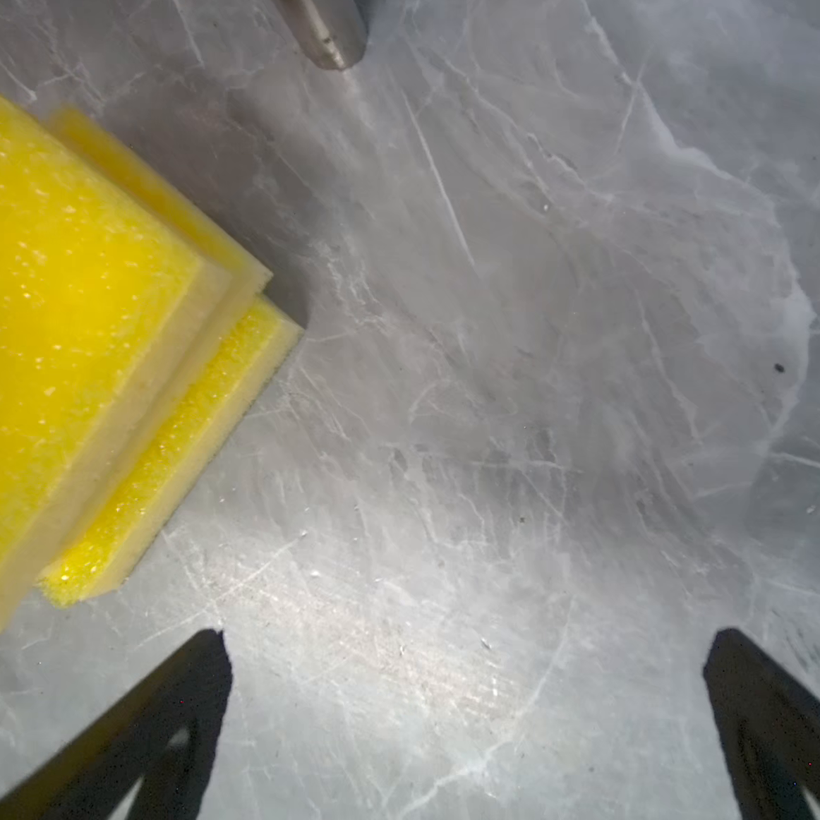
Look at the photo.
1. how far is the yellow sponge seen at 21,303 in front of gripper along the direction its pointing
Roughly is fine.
Looking down the gripper's axis, the fingertips are behind the yellow sponge seen at 21,303 by 5 cm.
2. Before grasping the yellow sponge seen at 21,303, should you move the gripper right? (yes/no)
no
